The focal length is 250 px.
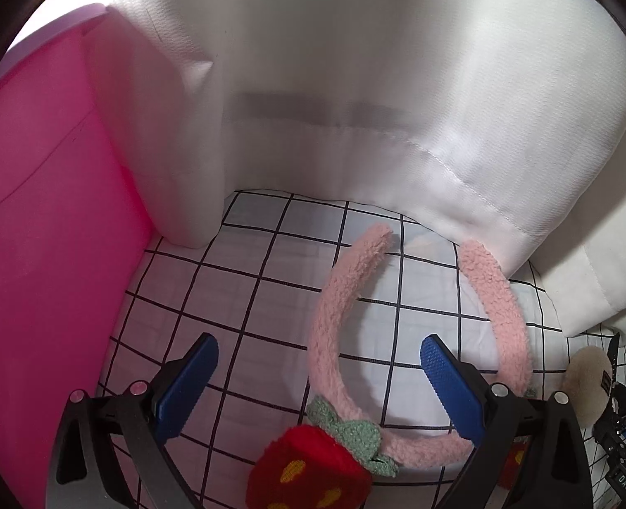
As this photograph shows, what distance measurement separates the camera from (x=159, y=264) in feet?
0.57

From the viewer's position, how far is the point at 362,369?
0.14 m

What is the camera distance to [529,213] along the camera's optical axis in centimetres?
10.2

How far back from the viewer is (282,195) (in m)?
0.21

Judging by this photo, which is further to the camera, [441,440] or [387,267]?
[387,267]

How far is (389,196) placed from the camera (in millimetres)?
192

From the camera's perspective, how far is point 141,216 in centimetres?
16.4

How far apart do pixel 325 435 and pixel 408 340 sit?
3.16 inches

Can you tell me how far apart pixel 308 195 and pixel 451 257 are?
0.13 metres

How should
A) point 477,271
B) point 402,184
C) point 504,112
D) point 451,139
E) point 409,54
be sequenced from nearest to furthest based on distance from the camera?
point 504,112 < point 409,54 < point 451,139 < point 477,271 < point 402,184

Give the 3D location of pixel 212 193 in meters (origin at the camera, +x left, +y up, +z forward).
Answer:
(0.068, 0.042, 0.160)

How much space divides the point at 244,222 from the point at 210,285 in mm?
58

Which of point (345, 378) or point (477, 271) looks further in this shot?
point (477, 271)

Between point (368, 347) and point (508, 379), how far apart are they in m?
0.10

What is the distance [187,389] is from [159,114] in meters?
0.13

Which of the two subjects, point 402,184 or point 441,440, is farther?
point 402,184

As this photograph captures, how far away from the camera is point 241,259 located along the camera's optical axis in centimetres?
17.7

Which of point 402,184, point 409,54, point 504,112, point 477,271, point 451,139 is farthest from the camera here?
point 402,184

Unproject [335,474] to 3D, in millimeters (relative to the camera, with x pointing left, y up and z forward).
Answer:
(-9, -96, 80)

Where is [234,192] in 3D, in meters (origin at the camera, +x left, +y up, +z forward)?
(0.069, 0.056, 0.213)

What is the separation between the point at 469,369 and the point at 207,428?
0.14 meters

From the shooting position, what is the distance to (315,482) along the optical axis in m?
0.08

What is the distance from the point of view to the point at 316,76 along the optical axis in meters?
0.13
